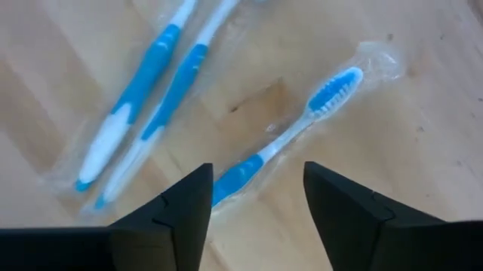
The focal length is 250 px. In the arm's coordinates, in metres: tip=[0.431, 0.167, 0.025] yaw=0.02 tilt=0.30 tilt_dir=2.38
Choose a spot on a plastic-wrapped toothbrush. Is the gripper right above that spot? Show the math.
Plastic-wrapped toothbrush: pixel (376, 60)
Where the gripper would land: (270, 160)
Error right in the picture: about 0.050 m
Error up in the picture: about 0.052 m
Picture right, in the arm's axes = (cos(yaw), sin(yaw)) = (cos(0.02), sin(0.02)) = (1.000, 0.020)
Picture up, in the arm's axes = (-sin(yaw), cos(yaw)) = (-0.020, 1.000)
Move = error right * picture right + error up * picture up = 0.050 * (1.000, 0.020) + 0.052 * (-0.020, 1.000) = (0.049, 0.053) m
Goal = tip + move = (0.431, 0.167) + (0.049, 0.053) = (0.480, 0.220) m
Distance to move = sqrt(0.049^2 + 0.053^2) = 0.072 m
Lined up (within 0.02 m)? 0.072 >= 0.02, so no
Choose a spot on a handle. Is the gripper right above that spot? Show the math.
Handle: pixel (238, 175)
Where the gripper would land: (270, 160)
Error right in the picture: about -0.017 m
Error up in the picture: about -0.009 m
Picture right, in the arm's axes = (cos(yaw), sin(yaw)) = (cos(0.02), sin(0.02)) = (1.000, 0.020)
Picture up, in the arm's axes = (-sin(yaw), cos(yaw)) = (-0.020, 1.000)
Move = error right * picture right + error up * picture up = -0.017 * (1.000, 0.020) + (-0.009) * (-0.020, 1.000) = (-0.017, -0.009) m
Goal = tip + move = (0.431, 0.167) + (-0.017, -0.009) = (0.414, 0.158) m
Distance to move = sqrt((-0.017)^2 + (-0.009)^2) = 0.019 m
Lined up (within 0.02 m)? 0.019 < 0.02, so yes
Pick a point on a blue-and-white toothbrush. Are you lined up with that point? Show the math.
Blue-and-white toothbrush: pixel (136, 155)
Where the gripper would land: (270, 160)
Error right in the picture: about -0.077 m
Error up in the picture: about 0.001 m
Picture right, in the arm's axes = (cos(yaw), sin(yaw)) = (cos(0.02), sin(0.02)) = (1.000, 0.020)
Picture up, in the arm's axes = (-sin(yaw), cos(yaw)) = (-0.020, 1.000)
Move = error right * picture right + error up * picture up = -0.077 * (1.000, 0.020) + 0.001 * (-0.020, 1.000) = (-0.077, -0.001) m
Goal = tip + move = (0.431, 0.167) + (-0.077, -0.001) = (0.354, 0.166) m
Distance to move = sqrt((-0.077)^2 + (-0.001)^2) = 0.077 m
Lined up (within 0.02 m)? 0.077 >= 0.02, so no
